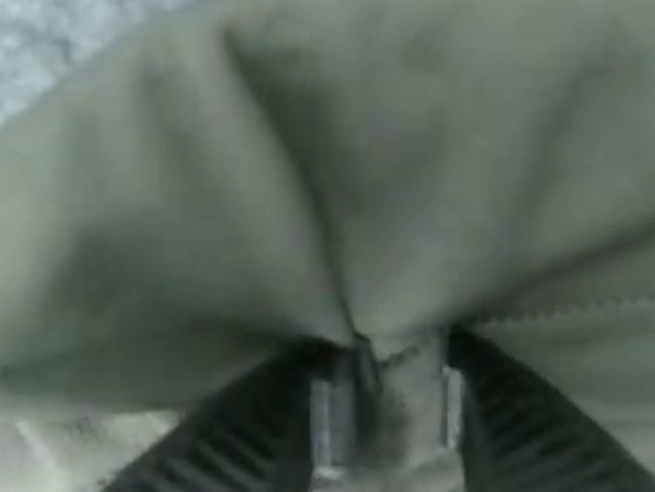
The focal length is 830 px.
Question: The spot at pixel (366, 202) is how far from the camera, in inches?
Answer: 4.2

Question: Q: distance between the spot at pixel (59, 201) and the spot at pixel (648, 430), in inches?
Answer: 3.4

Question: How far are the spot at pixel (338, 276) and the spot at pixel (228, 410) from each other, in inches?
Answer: 0.9

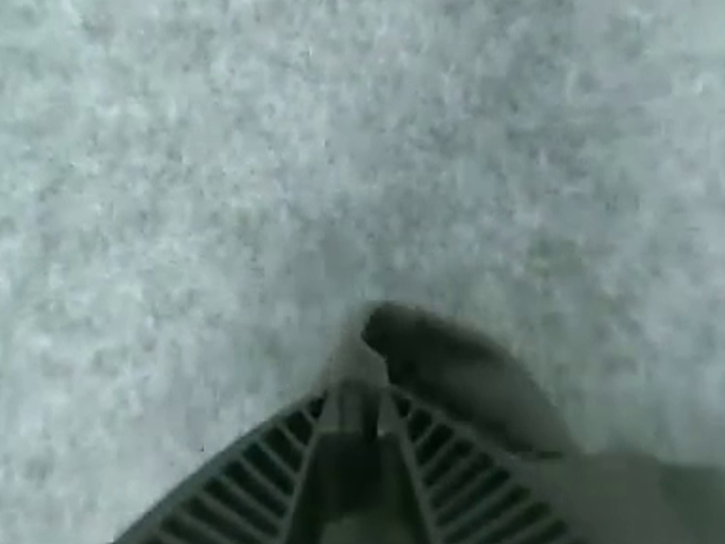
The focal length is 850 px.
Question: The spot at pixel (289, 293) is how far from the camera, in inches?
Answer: 6.6

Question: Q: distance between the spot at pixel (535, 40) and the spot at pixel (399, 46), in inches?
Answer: 1.1

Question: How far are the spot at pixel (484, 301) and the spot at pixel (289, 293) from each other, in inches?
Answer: 1.5

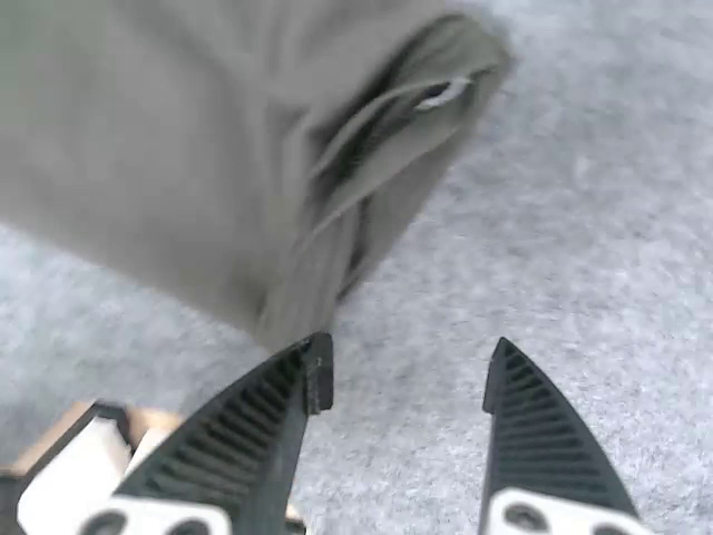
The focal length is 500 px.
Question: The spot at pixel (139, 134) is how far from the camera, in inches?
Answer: 7.6

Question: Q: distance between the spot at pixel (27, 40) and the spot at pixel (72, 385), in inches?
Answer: 5.6

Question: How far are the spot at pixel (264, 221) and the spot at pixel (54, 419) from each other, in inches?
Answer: 5.4

